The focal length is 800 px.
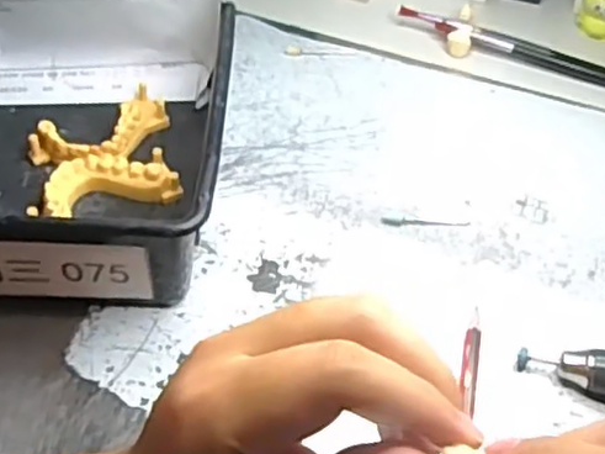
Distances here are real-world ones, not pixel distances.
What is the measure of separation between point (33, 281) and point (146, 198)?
7.8 centimetres

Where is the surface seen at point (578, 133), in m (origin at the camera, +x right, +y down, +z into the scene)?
(0.172, -0.058, 0.488)

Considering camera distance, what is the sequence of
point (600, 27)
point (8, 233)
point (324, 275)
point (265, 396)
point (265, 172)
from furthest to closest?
point (600, 27), point (265, 172), point (324, 275), point (8, 233), point (265, 396)

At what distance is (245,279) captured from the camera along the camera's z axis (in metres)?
0.404

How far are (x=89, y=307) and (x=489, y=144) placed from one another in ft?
0.818

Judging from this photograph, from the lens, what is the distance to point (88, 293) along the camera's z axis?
37.6 centimetres

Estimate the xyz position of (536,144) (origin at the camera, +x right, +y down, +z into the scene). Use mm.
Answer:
(143, -50, 480)

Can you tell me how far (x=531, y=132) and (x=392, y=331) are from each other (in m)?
0.293

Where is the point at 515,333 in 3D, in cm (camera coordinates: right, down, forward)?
(10.3, 5.1, 38.4)

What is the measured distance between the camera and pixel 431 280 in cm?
40.5

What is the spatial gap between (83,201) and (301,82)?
0.163 m

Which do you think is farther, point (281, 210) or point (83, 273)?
point (281, 210)

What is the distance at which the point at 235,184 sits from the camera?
450mm

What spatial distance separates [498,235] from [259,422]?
24.4cm

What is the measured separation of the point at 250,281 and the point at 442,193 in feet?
0.406

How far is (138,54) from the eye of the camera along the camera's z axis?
486mm

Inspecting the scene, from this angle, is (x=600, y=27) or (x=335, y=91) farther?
(x=600, y=27)

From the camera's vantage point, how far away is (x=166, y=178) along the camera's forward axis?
428 millimetres

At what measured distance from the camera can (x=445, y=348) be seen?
14.69 inches

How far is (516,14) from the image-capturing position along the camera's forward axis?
1.920 ft

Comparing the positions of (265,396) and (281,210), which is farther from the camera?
(281,210)

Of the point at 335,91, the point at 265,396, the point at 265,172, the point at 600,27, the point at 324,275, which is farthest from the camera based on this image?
the point at 600,27

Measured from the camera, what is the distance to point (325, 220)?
1.414 ft
